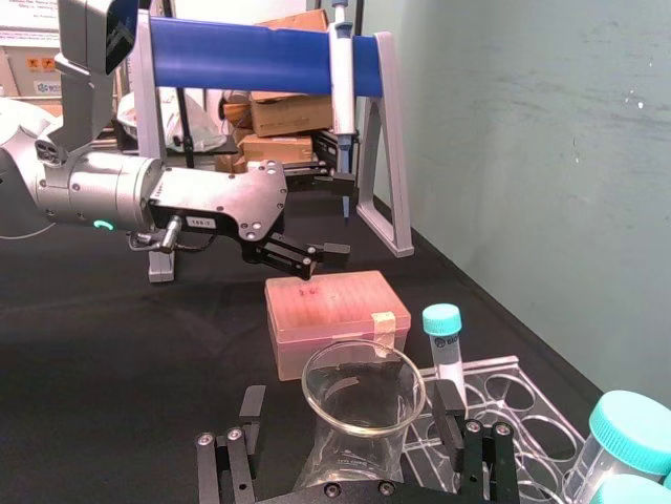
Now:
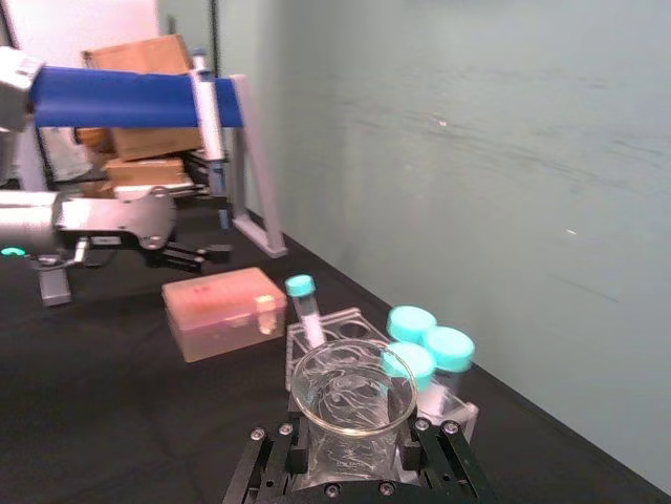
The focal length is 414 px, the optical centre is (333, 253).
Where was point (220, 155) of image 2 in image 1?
[351, 130]
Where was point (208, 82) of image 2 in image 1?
[346, 38]
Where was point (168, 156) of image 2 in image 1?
[299, 135]
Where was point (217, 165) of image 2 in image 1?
[345, 141]
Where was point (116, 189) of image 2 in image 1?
[248, 164]
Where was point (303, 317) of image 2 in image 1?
[443, 366]
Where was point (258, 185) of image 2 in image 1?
[390, 168]
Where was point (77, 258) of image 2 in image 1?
[164, 242]
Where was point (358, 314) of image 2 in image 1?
[514, 365]
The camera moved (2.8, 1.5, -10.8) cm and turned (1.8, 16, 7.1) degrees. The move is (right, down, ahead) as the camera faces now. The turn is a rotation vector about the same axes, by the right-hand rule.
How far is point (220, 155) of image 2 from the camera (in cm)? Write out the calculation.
Match in image 1: (351, 130)
Lens distortion: small
Corrected for the turn = (351, 130) rotated by (-1.8, -16, -7.1) degrees = (219, 146)
Shift in y = 146 - 155 = -9 px, too small to triangulate
Estimated depth ≈ 57.2 cm
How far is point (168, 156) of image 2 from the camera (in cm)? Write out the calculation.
Match in image 1: (299, 135)
Lens distortion: small
Corrected for the turn = (299, 135) rotated by (-1.8, -16, -7.1) degrees = (163, 154)
Shift in x = 163 - 168 = -5 px, too small to triangulate
Estimated depth ≈ 184.0 cm
